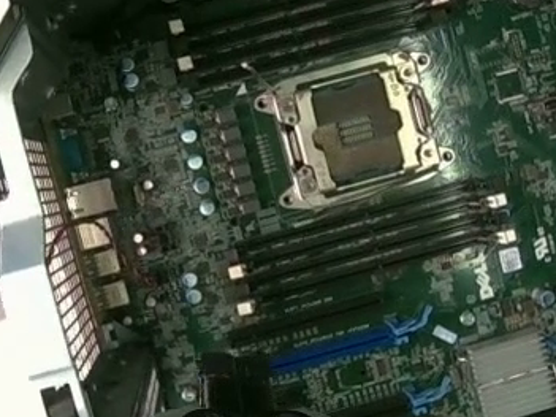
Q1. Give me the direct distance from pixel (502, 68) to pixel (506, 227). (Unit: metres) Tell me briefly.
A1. About 0.090 m.

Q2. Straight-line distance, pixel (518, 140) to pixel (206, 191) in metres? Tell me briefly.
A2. About 0.181 m, straight-line.

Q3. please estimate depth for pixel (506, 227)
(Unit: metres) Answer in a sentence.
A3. I'd estimate 0.370 m.

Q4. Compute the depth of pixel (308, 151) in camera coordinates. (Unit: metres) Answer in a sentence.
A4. The camera is 0.352 m from pixel (308, 151).

